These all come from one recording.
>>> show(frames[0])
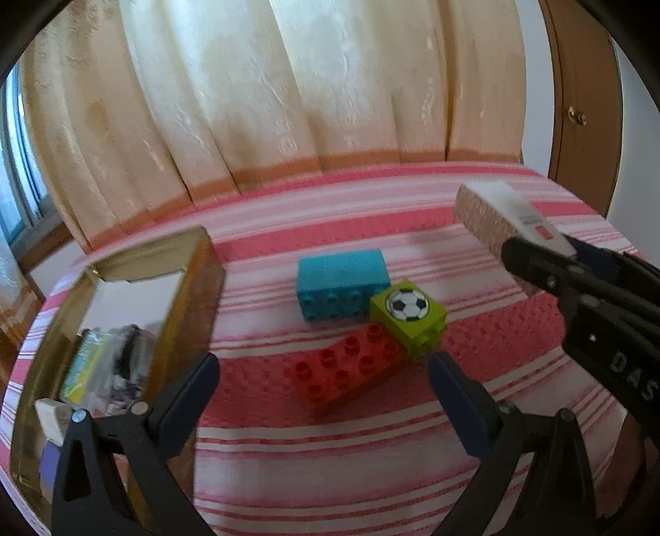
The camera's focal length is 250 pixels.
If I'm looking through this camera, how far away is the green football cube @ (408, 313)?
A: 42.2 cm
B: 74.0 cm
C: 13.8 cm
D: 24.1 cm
C
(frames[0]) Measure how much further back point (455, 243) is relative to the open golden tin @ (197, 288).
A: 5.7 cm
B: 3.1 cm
A
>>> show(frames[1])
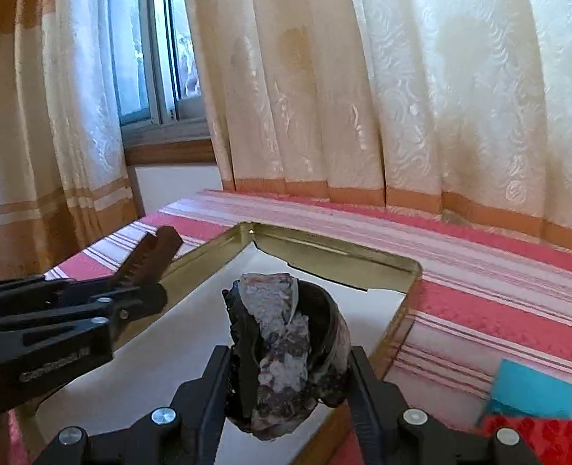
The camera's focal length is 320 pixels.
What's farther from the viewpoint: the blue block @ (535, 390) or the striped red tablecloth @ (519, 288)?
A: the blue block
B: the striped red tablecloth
B
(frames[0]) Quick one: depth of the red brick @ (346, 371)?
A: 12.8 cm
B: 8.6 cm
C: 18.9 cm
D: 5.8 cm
A
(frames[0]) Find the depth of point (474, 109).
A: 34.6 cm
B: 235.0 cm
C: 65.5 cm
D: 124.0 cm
A
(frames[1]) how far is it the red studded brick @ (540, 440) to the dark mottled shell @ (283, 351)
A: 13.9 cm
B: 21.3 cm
A
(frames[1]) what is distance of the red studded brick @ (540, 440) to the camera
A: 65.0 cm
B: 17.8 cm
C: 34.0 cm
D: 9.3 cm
D
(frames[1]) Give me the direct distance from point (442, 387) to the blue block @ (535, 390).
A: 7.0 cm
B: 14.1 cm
A
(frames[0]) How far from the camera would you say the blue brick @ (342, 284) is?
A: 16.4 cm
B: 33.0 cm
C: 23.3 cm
A
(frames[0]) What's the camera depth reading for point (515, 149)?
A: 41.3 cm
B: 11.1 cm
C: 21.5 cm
A
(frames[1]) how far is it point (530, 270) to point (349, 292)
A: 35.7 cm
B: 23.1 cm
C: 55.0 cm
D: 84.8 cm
B
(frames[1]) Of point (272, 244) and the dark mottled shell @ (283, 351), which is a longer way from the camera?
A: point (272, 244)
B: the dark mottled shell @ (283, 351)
A
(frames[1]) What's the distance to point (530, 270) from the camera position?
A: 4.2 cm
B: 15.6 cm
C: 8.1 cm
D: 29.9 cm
D
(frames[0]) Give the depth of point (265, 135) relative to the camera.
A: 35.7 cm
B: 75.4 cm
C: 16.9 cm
A
